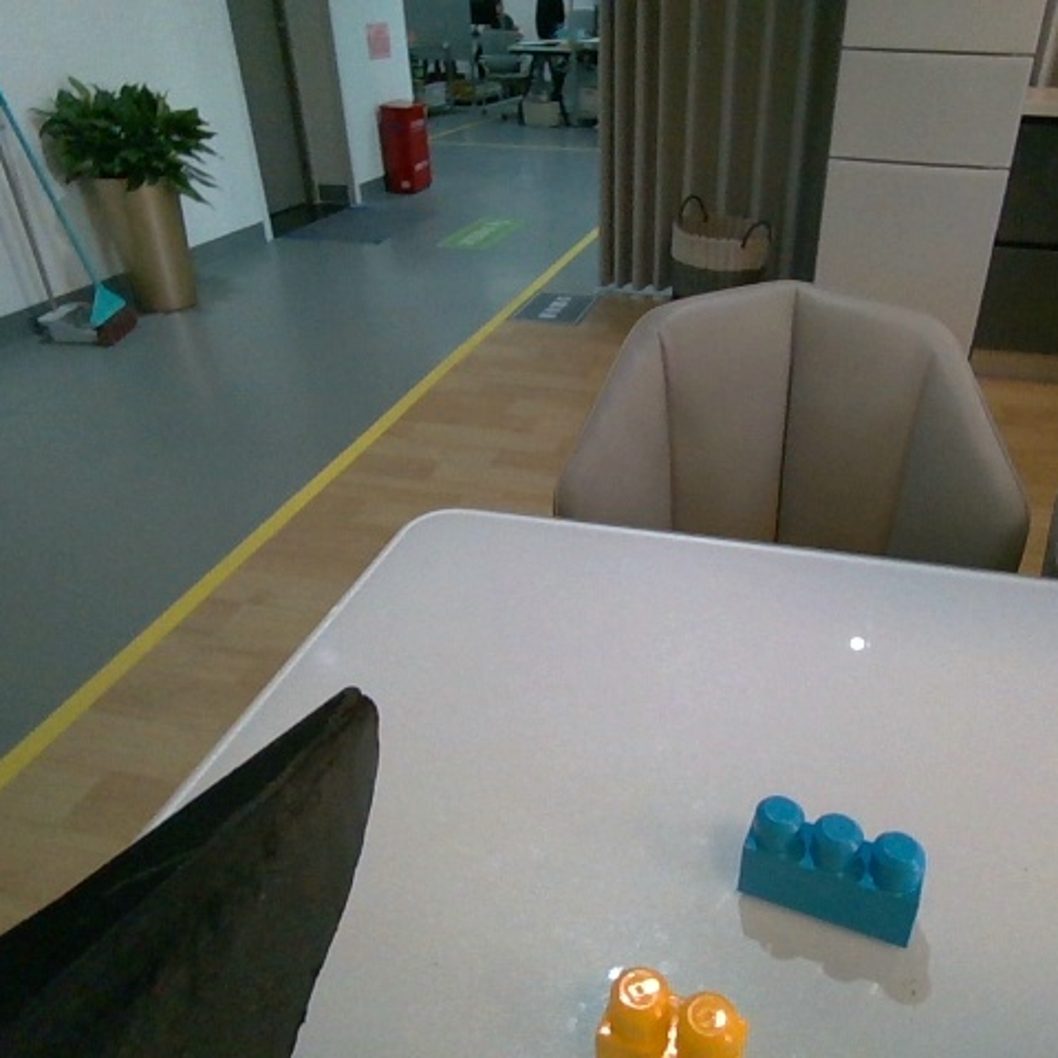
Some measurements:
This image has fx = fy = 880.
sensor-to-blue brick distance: 17.9 in.
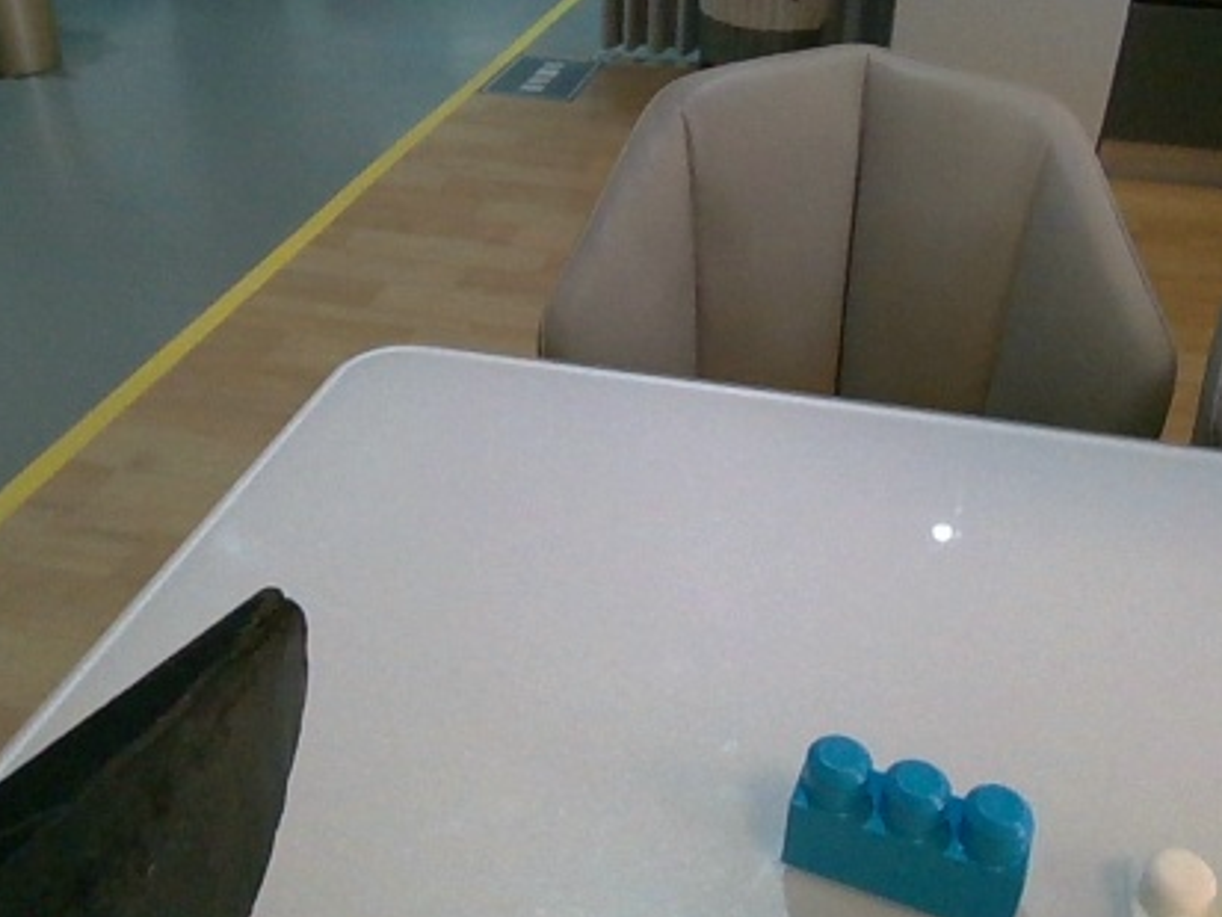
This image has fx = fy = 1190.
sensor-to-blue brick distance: 17.9 in.
